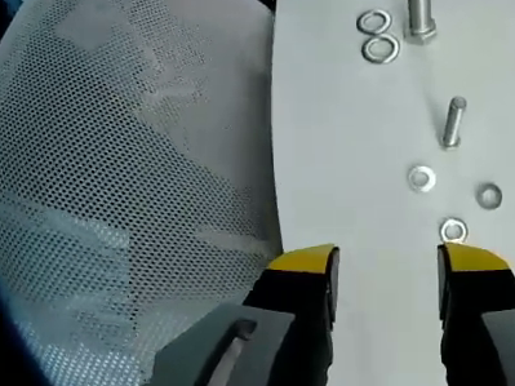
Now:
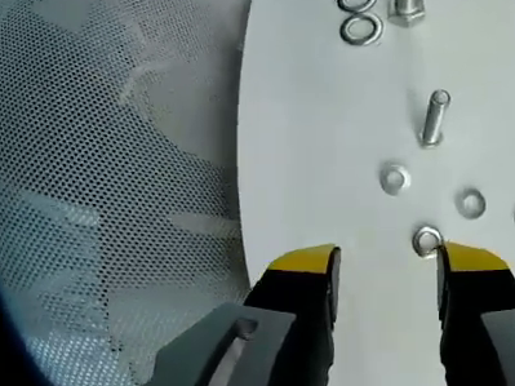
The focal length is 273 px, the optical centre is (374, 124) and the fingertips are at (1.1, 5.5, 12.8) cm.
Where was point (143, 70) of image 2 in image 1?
[165, 94]
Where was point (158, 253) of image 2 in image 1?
[186, 269]
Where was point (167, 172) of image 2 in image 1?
[192, 191]
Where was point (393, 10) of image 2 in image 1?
[408, 31]
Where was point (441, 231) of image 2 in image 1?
[465, 222]
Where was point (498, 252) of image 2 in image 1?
[500, 251]
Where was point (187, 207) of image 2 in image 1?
[214, 224]
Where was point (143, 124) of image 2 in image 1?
[167, 145]
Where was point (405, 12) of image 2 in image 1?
[419, 32]
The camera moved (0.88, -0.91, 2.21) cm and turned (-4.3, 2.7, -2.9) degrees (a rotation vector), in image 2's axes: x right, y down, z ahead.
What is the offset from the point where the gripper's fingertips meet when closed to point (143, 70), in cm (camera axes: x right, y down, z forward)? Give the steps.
Same point in image 1: (165, 94)
Lens distortion: too large to triangulate
Depth by eye ≈ 16.1 cm
Right of the camera ≈ -18.9 cm
Down from the camera ≈ -4.5 cm
Offset = (right, down, depth) − fingertips = (-18.9, -4.5, 16.1) − (1.1, 5.5, 12.8) = (-20.0, -10.0, 3.3) cm
Would the fingertips close on that exact spot? no
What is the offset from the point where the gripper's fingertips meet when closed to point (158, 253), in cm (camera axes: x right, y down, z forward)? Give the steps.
Same point in image 1: (186, 269)
Lens distortion: too large to triangulate
Depth by eye ≈ 13.4 cm
Right of the camera ≈ -15.7 cm
Down from the camera ≈ 9.3 cm
Offset = (right, down, depth) − fingertips = (-15.7, 9.3, 13.4) − (1.1, 5.5, 12.8) = (-16.8, 3.8, 0.6) cm
Would the fingertips close on that exact spot? no
